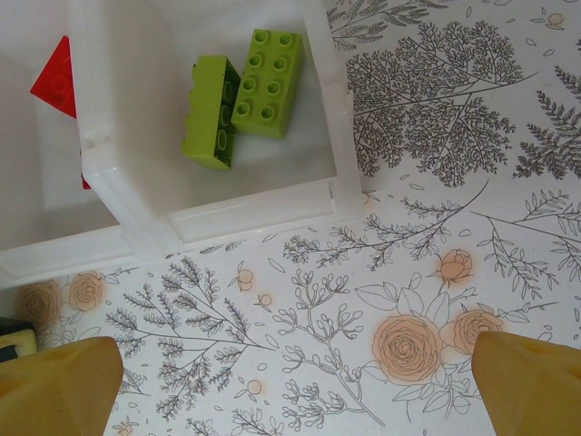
**Question:** Slicing the image top to bottom at a point between the red lego near column 53, row 86 and the lime-green brick near column 265, row 102, would the lime-green brick near column 265, row 102 be in the right or left half?
**Answer:** right

**Question:** From the camera's view, is the claim 'the lime-green brick near column 265, row 102 is not left of the red lego near column 53, row 86' mistaken?
**Answer:** no

